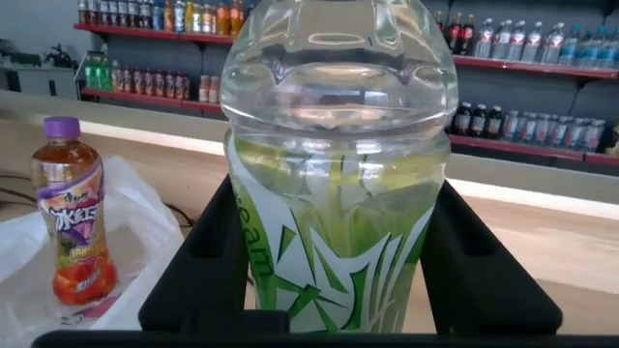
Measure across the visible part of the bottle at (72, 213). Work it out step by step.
Physical size ≈ 21.2 cm
Opposite edges: (60, 117), (84, 303)
Apparent size = √((84 − 60)² + (303 − 117)²) = 188 px
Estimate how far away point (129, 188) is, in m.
0.387
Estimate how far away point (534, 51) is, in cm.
150.6
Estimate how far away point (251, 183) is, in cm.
8.1
